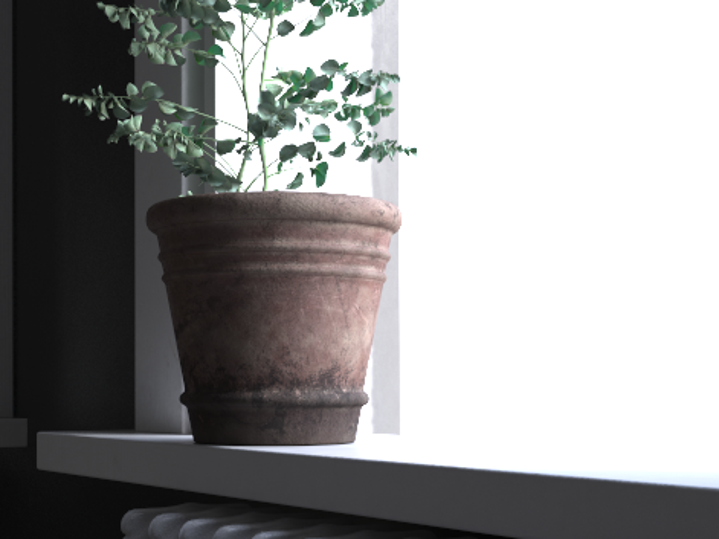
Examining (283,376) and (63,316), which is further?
(63,316)

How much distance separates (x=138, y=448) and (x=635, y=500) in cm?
100

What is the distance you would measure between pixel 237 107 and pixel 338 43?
32 centimetres

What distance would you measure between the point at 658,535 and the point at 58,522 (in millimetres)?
2058

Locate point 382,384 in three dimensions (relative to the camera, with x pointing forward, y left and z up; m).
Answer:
(2.53, -0.04, -0.21)

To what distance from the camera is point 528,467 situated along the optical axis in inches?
55.2

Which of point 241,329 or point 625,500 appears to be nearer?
point 625,500

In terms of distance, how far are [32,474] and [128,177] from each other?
0.82 metres

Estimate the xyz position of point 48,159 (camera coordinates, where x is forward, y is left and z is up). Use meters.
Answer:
(3.11, 0.72, 0.25)

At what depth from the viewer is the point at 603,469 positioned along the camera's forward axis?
54.4 inches

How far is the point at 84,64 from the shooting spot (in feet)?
9.71

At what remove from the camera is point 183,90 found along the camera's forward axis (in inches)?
90.4

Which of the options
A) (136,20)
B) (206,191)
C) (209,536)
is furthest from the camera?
(206,191)

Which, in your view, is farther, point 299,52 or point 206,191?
point 299,52

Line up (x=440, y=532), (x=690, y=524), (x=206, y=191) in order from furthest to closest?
(x=206, y=191) > (x=440, y=532) > (x=690, y=524)

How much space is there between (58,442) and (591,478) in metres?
1.25

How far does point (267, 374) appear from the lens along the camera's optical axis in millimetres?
1839

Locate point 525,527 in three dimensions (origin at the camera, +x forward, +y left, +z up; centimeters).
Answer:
(133, -16, -26)

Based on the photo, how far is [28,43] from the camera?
323cm

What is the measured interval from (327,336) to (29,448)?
152 cm

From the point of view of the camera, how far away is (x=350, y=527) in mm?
1685

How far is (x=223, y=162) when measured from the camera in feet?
7.42

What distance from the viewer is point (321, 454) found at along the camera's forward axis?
5.42 ft
